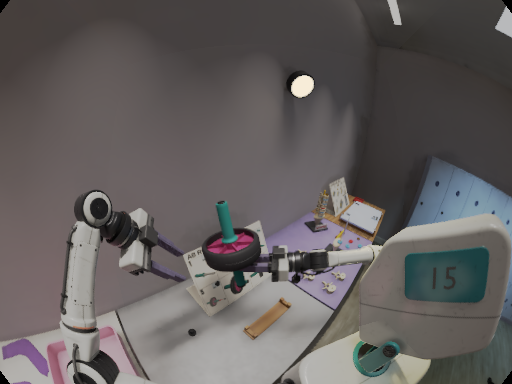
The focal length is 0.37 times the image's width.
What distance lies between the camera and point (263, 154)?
0.908 meters

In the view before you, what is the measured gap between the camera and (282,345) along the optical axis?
566 millimetres

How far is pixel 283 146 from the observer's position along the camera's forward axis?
3.286 ft

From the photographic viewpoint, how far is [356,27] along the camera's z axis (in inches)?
46.09

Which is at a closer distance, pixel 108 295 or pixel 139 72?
pixel 139 72

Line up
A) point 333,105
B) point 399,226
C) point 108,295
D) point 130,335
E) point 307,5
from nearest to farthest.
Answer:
point 130,335 < point 108,295 < point 307,5 < point 333,105 < point 399,226

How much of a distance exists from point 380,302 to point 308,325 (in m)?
0.601

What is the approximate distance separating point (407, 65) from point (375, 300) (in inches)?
121.96

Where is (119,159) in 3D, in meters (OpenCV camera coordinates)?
(-0.404, -0.096, 0.449)

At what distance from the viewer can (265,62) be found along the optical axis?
688 millimetres

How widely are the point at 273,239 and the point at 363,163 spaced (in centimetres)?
216.0

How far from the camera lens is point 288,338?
59.7 centimetres

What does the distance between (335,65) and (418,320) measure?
60.33 inches

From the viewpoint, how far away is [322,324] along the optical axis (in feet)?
2.155

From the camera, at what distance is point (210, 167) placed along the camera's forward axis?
0.713 m

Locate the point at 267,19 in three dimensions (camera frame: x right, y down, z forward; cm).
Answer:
(5.1, -76.4, 58.4)

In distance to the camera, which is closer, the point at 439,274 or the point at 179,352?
the point at 439,274

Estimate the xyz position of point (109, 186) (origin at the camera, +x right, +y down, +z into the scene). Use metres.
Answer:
(-0.444, -0.017, 0.450)

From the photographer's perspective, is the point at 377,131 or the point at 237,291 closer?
the point at 237,291

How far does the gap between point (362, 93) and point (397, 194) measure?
5.069 ft

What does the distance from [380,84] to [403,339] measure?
9.950 feet

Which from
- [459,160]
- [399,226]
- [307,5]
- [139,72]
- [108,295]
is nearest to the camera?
[139,72]

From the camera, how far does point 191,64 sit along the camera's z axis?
1.601ft
